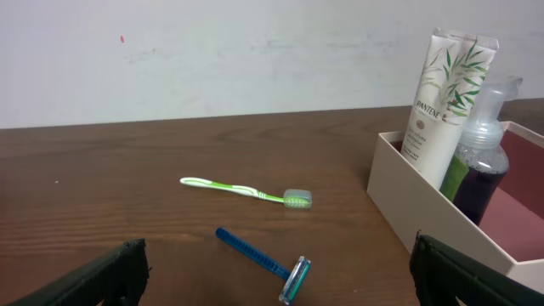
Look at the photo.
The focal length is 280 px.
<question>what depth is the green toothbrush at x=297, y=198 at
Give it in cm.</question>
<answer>Approximately 36 centimetres.</answer>
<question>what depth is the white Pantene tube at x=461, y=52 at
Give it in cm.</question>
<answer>Approximately 23 centimetres.</answer>
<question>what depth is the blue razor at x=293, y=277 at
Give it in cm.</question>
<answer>Approximately 26 centimetres.</answer>
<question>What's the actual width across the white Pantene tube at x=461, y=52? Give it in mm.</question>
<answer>About 52 millimetres.</answer>
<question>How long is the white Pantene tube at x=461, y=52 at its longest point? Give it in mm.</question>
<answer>Around 126 millimetres, longest side.</answer>
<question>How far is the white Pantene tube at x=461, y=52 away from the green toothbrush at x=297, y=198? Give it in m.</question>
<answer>Looks like 0.23 metres.</answer>
